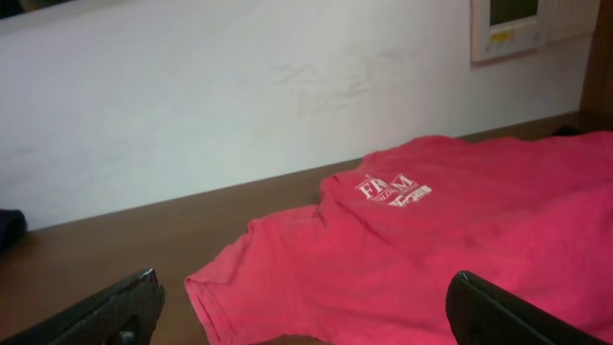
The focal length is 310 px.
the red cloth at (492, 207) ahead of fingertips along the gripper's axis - 27 cm
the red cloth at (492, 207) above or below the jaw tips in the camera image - above
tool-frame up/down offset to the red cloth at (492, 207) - 13 cm down
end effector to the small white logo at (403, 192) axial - 34 cm
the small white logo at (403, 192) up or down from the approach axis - down
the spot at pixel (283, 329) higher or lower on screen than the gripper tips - lower
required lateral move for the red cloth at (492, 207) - right
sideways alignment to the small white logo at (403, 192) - 15 cm to the right
